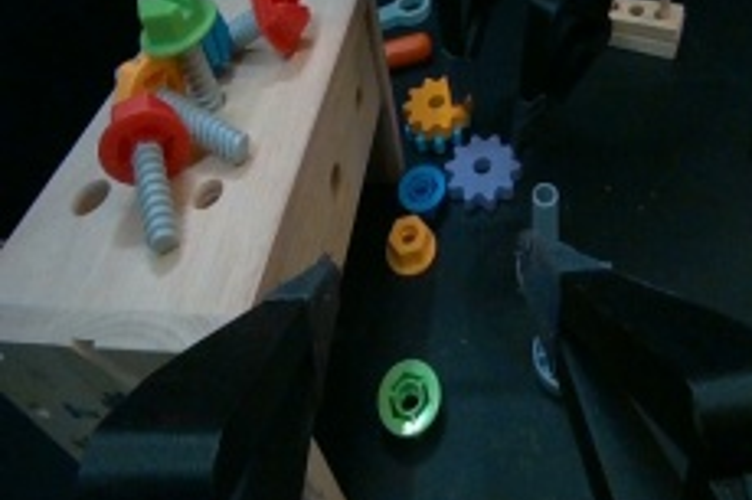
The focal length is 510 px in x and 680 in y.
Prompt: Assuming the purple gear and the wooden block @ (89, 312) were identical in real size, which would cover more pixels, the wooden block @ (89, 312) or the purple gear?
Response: The wooden block.

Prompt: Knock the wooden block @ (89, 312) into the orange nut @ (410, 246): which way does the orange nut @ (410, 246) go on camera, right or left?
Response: Right.

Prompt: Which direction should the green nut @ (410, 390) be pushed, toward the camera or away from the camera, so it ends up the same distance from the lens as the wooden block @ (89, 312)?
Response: Toward the camera.

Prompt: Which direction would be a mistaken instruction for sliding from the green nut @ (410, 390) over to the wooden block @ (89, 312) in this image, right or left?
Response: Right.

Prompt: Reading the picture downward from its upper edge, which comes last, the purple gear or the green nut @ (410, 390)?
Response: The green nut.

